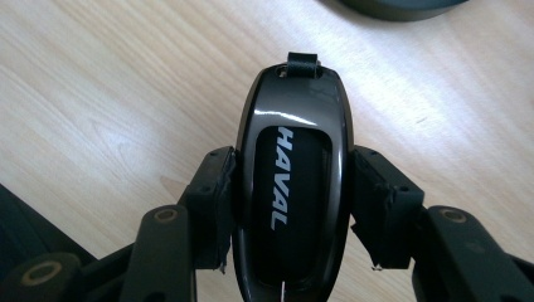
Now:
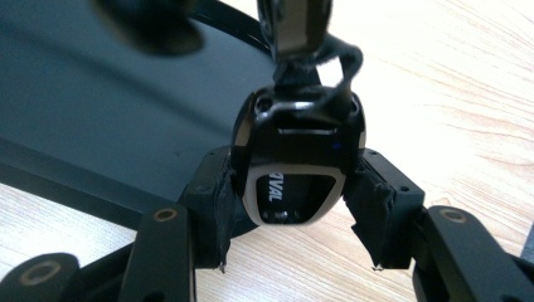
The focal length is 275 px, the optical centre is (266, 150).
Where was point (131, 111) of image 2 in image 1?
out of view
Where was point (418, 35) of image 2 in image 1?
out of view
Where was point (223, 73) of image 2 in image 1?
out of view
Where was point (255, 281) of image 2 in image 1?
[399, 90]
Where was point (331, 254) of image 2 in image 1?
[486, 89]
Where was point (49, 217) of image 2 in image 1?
out of view
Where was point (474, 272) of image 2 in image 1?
on the gripper
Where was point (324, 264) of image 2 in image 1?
[474, 96]
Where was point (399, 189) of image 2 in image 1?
on the gripper
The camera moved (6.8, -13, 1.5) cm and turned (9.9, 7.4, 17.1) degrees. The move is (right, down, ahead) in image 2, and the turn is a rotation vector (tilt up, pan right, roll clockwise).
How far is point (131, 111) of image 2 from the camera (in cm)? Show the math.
Same point in image 1: out of view, so can't triangulate
Estimated depth ≈ 19.6 cm
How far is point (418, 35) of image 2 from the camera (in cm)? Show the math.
Same point in image 1: out of view, so can't triangulate
Estimated depth ≈ 21.5 cm
